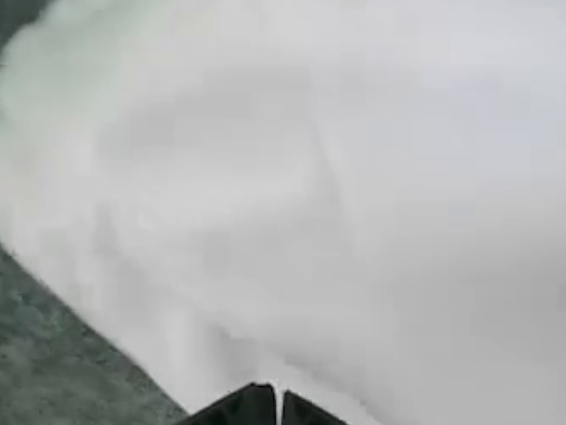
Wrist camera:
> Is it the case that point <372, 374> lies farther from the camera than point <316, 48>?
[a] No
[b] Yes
[b] Yes
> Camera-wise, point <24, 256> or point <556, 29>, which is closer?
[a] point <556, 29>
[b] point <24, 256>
[a] point <556, 29>
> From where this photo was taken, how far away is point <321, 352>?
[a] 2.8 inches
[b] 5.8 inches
[b] 5.8 inches
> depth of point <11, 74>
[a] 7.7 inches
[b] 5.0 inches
[b] 5.0 inches
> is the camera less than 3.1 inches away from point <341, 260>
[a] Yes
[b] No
[b] No
